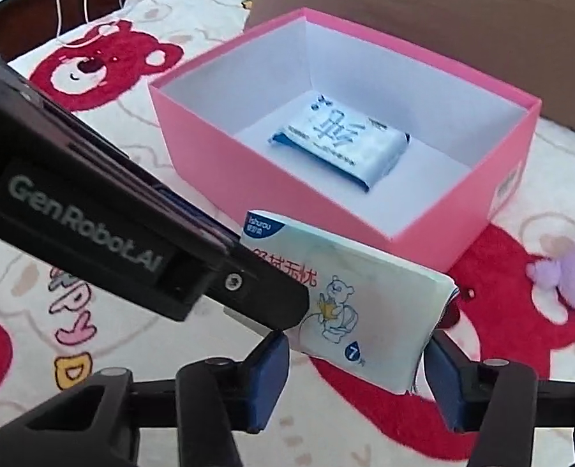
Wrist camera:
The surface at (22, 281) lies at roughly 35 cm from the camera.
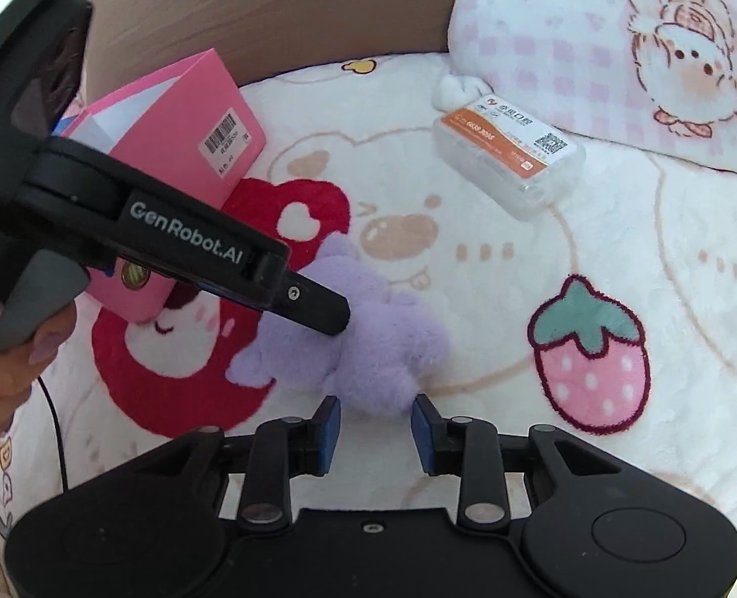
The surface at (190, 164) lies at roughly 22 cm from the camera.
